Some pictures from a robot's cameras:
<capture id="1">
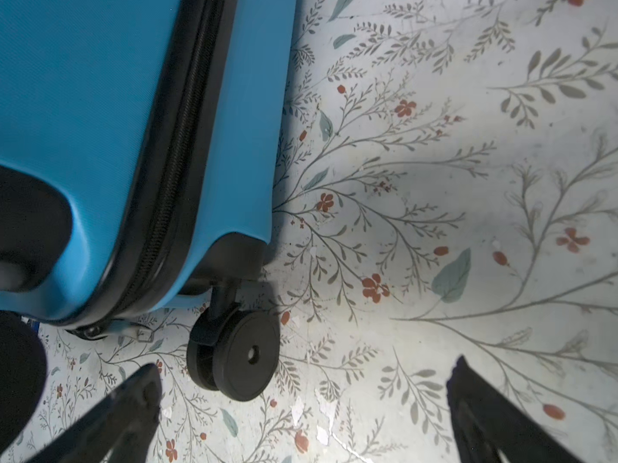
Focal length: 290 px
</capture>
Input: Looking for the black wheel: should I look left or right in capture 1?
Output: Left
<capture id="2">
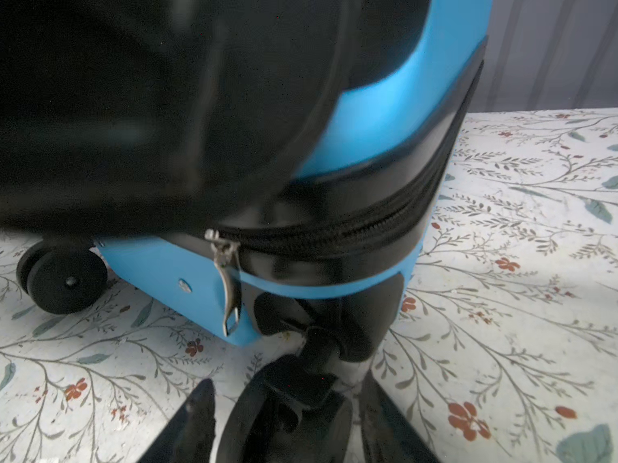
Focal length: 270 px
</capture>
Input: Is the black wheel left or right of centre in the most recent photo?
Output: Left
